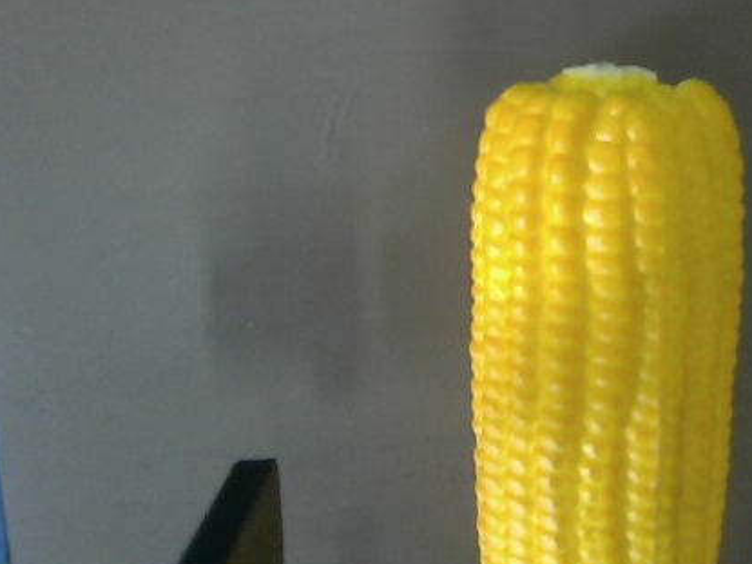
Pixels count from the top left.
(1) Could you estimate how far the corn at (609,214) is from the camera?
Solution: 14.2 cm, roughly.
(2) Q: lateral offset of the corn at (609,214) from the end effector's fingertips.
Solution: Best guess: 1.2 cm to the right.
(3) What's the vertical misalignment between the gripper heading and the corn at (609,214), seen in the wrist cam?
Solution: Should be 5.2 cm up.
